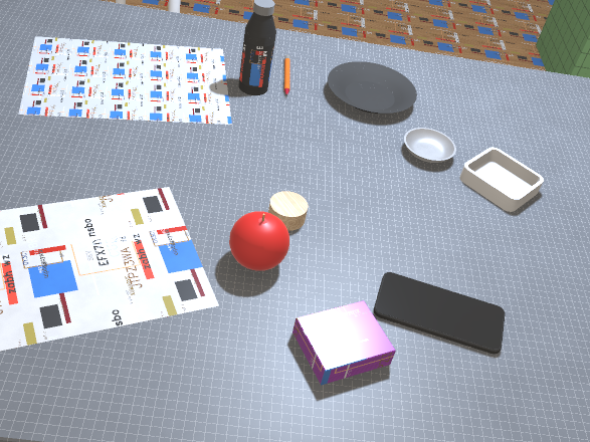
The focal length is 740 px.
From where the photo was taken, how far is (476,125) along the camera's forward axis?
1193mm

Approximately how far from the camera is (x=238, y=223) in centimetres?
86.0

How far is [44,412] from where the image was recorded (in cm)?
70.7

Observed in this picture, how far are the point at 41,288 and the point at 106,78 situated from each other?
42.6 cm

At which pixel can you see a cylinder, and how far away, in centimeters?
[288,209], 93.9 centimeters

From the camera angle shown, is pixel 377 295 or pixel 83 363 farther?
pixel 377 295

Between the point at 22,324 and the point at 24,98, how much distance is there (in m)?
0.413

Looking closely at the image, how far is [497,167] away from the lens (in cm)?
111.2

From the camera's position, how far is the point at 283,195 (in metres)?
0.957

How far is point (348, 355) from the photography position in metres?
0.780

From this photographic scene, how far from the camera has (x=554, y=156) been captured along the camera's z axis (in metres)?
1.162

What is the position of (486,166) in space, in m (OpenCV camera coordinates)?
(0.287, -0.082, 1.110)

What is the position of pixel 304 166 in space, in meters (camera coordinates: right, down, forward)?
(0.013, -0.077, 1.047)

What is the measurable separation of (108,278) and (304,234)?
9.90 inches

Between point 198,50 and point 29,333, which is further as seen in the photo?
point 198,50

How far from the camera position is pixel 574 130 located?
1.228 m

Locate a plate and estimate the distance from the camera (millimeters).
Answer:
(372, 87), 1218 millimeters

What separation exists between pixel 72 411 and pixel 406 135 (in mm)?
634

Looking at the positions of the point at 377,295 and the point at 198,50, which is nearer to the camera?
the point at 377,295

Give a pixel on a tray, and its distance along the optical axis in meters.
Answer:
(501, 179), 1.091 meters
